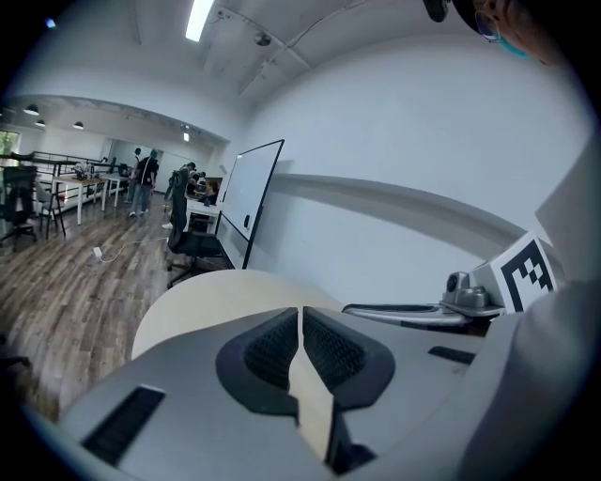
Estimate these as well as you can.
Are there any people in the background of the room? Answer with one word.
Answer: Yes
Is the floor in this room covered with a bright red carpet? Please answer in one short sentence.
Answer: No, the floor has a brownish wood-plank look.
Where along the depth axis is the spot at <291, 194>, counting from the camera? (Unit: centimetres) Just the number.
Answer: 132.2
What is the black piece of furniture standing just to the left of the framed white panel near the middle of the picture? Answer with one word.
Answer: Chair
